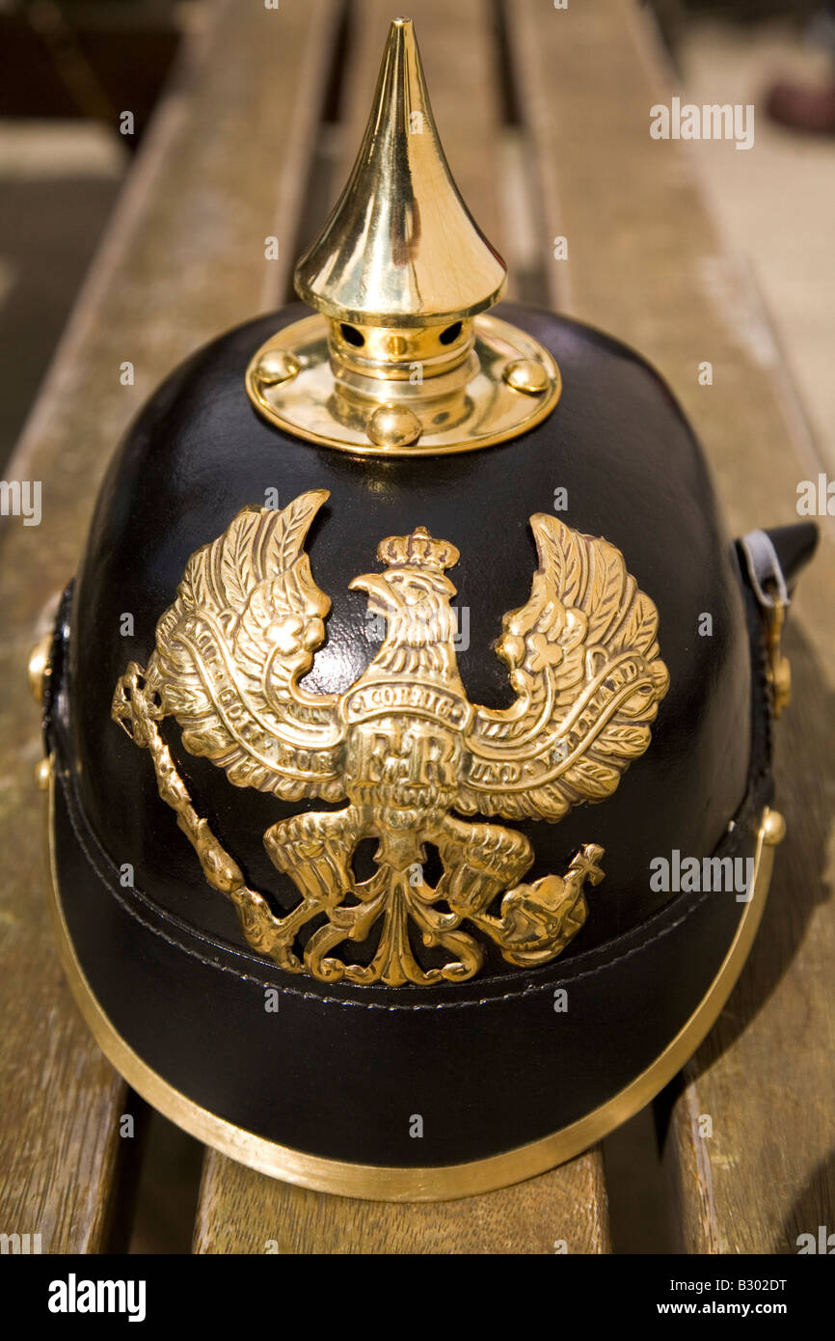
Input: how far is it the brass crown seen at column 417, row 551 to the brass front visor trim seen at column 419, row 1178
Reply in plain English.
Output: The estimated distance from the brass front visor trim seen at column 419, row 1178 to the brass crown seen at column 417, row 551 is 155 mm.
Input: From the camera, how far is the brass front visor trim seen at column 419, row 1178? Reply in plain English.
Output: The brass front visor trim seen at column 419, row 1178 is at a depth of 465 mm.
Input: how far away is the brass eagle emblem seen at column 398, row 740 from the camera in this shot
Reply in plain English.
Output: The brass eagle emblem seen at column 398, row 740 appears at a camera distance of 420 mm.
Input: What depth does the camera see the point at column 27, row 583 at? Reply in plain English.
Output: Looking through the camera, the point at column 27, row 583 is about 661 mm away.
Input: Give the 3D distance separating the brass eagle emblem seen at column 398, row 740 and the black leather helmet seen at column 411, row 721. Reply in plain English.
Output: The Euclidean distance from the brass eagle emblem seen at column 398, row 740 to the black leather helmet seen at column 411, row 721 measures 5 mm.
Input: How far back from the lens is the black leather helmet seen at column 411, row 721? Reply in plain English.
Output: The estimated depth of the black leather helmet seen at column 411, row 721 from the camera is 420 mm.
